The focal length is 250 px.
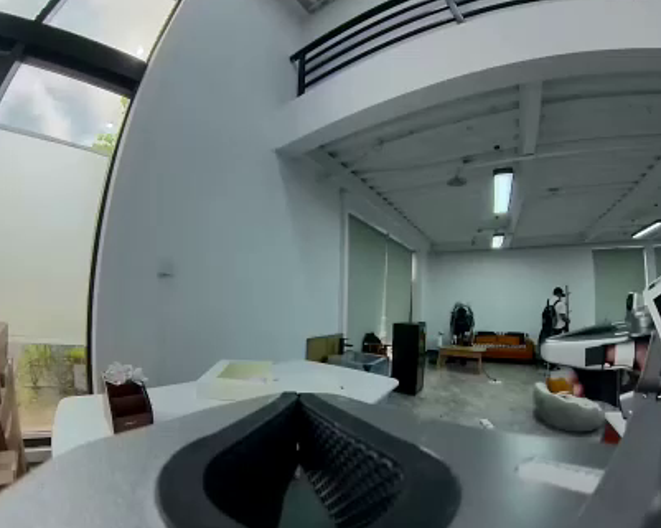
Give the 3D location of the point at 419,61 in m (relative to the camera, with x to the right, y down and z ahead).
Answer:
(0.615, -1.302, 1.360)

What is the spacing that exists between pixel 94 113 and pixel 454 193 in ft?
13.219

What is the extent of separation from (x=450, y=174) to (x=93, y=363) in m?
3.700

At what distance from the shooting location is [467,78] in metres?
1.227

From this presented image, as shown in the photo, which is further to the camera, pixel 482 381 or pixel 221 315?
pixel 482 381

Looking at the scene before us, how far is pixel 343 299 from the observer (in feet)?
9.294

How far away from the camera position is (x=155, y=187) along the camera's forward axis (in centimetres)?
120.8

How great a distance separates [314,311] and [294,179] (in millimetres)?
1286

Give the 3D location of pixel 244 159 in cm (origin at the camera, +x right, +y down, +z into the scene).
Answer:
(-64.8, -82.7, 178.5)

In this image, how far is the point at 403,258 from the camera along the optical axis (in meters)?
5.284

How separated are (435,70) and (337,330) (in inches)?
98.42

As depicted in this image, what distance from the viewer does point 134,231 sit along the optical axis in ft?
3.612

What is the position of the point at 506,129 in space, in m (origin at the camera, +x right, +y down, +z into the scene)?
(1.621, -1.204, 1.923)

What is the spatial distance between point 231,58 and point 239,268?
1.805 meters

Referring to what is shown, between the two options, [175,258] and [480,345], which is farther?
[480,345]

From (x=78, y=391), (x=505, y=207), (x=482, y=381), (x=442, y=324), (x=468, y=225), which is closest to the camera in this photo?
(x=78, y=391)

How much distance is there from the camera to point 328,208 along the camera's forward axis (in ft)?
8.989

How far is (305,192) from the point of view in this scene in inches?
94.35

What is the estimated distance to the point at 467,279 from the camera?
18.606 feet

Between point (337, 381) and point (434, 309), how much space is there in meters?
5.467

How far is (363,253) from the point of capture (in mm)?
3739

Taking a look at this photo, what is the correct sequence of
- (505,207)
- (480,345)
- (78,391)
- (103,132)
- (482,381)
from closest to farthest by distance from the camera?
(78,391) < (103,132) < (505,207) < (482,381) < (480,345)

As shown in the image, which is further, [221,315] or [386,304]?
[386,304]
